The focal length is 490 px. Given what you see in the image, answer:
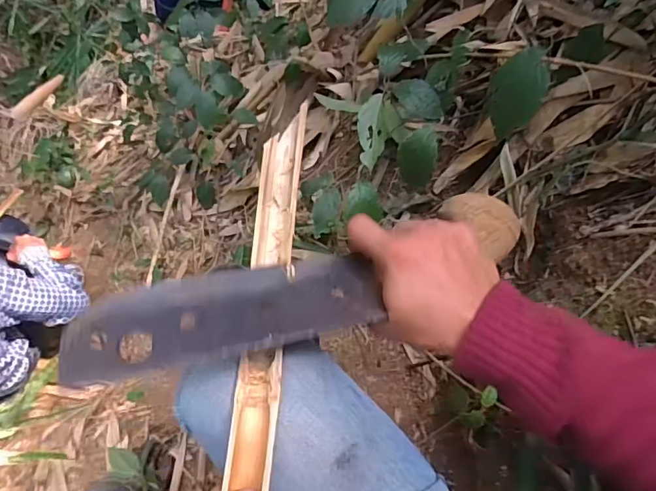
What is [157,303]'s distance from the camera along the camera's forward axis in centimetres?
32.8

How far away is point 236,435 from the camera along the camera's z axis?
1.094 feet

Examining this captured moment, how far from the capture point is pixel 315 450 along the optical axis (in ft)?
1.141

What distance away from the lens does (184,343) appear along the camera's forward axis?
1.003 ft

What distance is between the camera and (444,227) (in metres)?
0.358

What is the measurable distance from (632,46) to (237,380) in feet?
1.902

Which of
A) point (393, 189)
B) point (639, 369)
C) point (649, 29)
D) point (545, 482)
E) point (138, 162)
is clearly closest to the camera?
point (639, 369)

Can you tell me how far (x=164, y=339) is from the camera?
0.306 meters

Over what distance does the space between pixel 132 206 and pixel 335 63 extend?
3.485ft

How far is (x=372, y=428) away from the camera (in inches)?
14.64

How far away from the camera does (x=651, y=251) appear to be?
50.8 cm

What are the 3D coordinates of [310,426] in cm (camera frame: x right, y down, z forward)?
(-1.2, 13.0, 35.2)

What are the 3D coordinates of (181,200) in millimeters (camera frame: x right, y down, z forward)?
(-461, -143, 1545)

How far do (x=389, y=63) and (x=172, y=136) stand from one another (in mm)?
1016

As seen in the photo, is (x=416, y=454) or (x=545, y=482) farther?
(x=545, y=482)

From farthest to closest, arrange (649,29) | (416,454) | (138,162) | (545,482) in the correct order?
1. (138,162)
2. (649,29)
3. (545,482)
4. (416,454)

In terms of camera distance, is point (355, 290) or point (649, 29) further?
point (649, 29)

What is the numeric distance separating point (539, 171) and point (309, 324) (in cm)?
47.1

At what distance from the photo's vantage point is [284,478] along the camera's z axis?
345mm

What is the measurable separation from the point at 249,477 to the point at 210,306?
0.116m

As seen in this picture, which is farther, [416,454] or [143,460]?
[143,460]

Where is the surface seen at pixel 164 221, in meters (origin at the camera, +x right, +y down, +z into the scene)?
(-0.504, -0.076, 1.519)

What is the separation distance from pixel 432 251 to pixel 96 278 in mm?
1920
